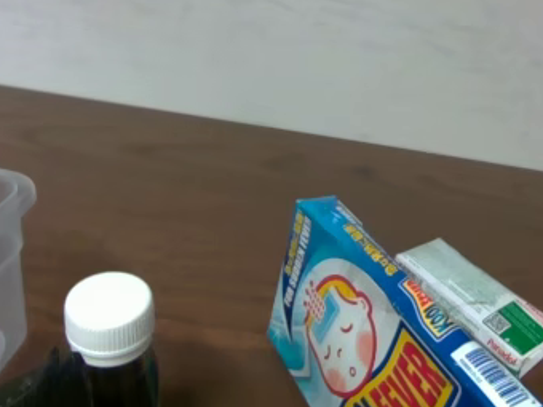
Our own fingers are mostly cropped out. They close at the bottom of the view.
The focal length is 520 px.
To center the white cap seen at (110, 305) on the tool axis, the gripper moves 3.2 inches to the left and 1.3 inches down.
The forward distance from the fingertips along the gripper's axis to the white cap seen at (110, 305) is 3.0 inches.
